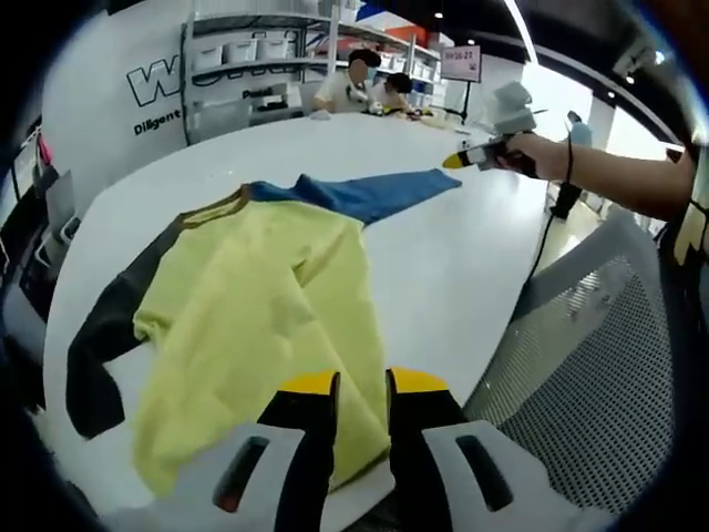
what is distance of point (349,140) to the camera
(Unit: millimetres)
It's roughly 661 mm from the lens.
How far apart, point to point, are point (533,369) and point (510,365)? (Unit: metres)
I'd say 0.025 m.
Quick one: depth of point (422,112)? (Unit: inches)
Estimated at 55.8 in.
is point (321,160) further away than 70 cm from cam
No
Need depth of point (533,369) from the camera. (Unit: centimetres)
Estimated at 15.6 cm.
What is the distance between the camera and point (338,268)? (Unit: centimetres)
Looks like 24.3 cm.
